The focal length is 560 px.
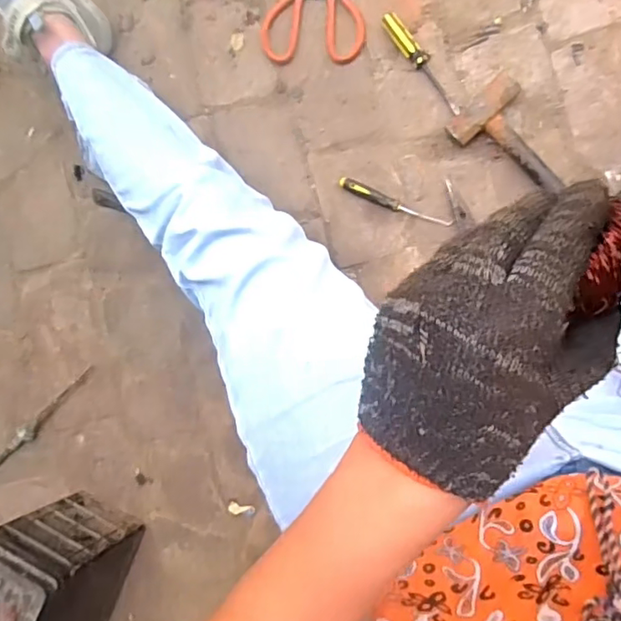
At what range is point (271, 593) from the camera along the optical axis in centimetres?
26.9

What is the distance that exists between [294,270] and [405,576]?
0.913 ft

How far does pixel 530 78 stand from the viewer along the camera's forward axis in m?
0.73

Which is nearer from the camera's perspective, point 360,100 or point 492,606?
point 492,606

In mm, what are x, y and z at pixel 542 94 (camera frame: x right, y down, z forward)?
(308, -287, 729)

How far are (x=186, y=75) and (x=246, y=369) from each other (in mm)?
512

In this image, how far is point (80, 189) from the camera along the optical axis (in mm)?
864

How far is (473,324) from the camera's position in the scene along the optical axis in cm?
20.2

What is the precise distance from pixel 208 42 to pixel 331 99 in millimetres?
196

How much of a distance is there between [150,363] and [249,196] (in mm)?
360

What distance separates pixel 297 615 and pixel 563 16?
777mm

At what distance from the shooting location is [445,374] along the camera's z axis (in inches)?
8.21

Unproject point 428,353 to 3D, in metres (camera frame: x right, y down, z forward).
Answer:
(0.045, 0.016, 0.213)

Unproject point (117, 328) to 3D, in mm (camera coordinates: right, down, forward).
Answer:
(-284, 28, 852)

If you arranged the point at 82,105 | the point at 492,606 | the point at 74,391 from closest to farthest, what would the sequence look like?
the point at 492,606 < the point at 82,105 < the point at 74,391

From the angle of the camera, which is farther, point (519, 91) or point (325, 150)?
point (325, 150)

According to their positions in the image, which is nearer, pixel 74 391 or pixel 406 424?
pixel 406 424

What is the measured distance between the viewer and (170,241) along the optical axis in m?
0.57

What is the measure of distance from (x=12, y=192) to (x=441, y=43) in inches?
26.35

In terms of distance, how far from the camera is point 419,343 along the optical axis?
216 mm

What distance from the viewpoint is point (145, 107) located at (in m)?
0.70

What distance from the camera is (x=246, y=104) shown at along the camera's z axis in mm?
813

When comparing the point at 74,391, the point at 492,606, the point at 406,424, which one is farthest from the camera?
the point at 74,391
